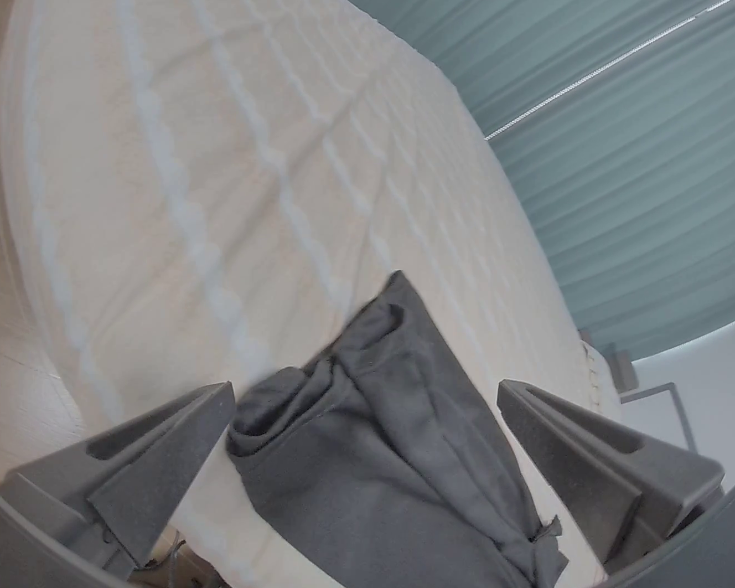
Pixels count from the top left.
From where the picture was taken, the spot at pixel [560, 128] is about 1.170 m away.
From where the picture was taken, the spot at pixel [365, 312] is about 0.196 m away.
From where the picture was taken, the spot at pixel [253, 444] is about 0.122 m away.
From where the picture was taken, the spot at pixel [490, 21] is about 1.041 m away.
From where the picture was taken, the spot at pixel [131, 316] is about 0.107 m away.
